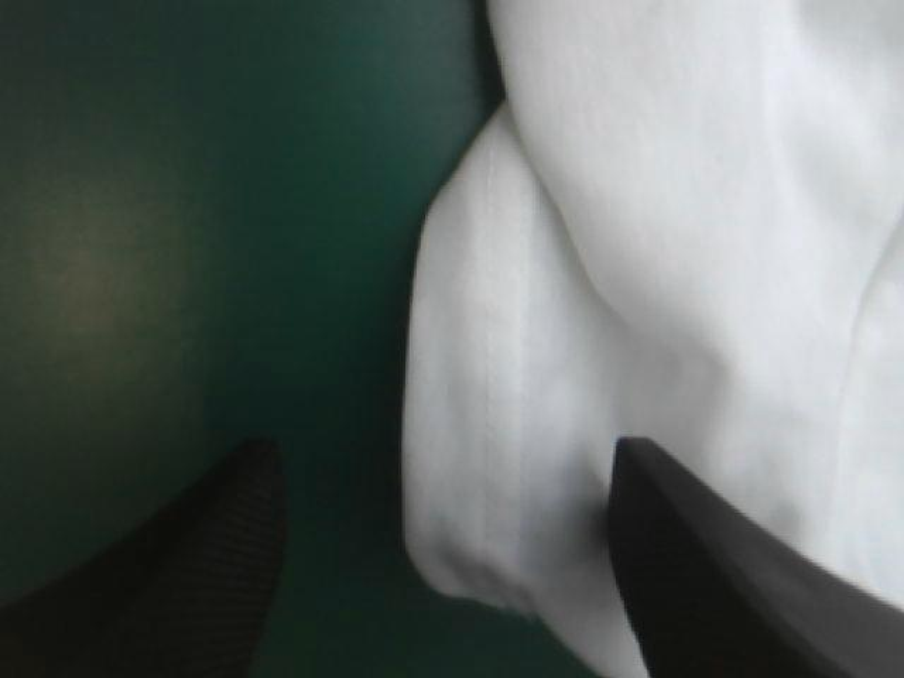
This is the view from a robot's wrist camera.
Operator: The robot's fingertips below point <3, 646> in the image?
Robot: no
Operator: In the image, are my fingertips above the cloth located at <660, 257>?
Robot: no
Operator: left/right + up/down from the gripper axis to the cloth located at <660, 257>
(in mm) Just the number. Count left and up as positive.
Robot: -36, 36
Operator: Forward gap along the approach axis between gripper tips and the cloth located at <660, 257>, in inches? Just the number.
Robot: 0.7
